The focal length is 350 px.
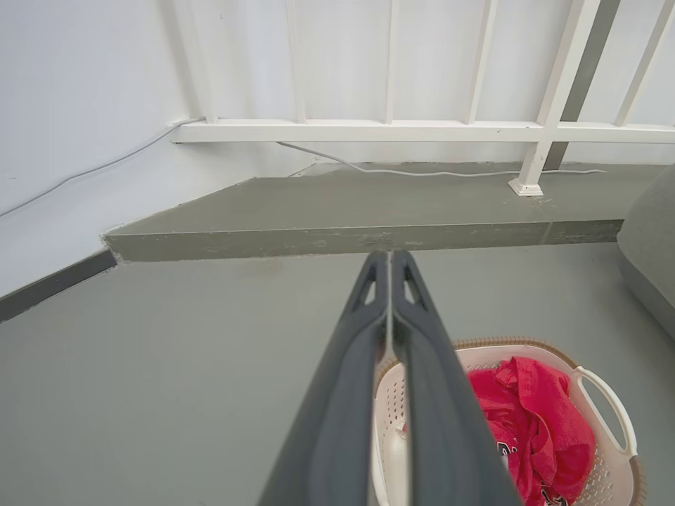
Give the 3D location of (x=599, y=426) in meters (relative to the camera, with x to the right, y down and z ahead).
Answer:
(0.316, 0.211, 0.380)

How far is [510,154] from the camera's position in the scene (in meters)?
1.063

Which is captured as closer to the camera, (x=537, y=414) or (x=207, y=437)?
(x=537, y=414)

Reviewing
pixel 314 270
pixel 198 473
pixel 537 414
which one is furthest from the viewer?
pixel 314 270

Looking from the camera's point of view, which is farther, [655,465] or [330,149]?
[330,149]

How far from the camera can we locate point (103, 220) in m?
0.758

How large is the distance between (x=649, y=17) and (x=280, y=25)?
3.123 feet

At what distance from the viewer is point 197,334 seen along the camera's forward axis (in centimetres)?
66.5

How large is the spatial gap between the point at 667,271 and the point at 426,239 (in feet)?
1.499

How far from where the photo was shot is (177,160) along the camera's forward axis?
799 millimetres

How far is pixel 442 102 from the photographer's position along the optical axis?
3.173ft

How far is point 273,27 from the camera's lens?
79.5cm

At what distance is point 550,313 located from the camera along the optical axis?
0.651 metres

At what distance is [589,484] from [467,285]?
404 mm

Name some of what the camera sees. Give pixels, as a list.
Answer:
- basket (602, 393)

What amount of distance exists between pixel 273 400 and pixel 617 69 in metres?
1.195

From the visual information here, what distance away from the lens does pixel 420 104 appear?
970 millimetres

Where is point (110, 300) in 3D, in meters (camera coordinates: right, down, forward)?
(-0.459, 0.096, 0.742)
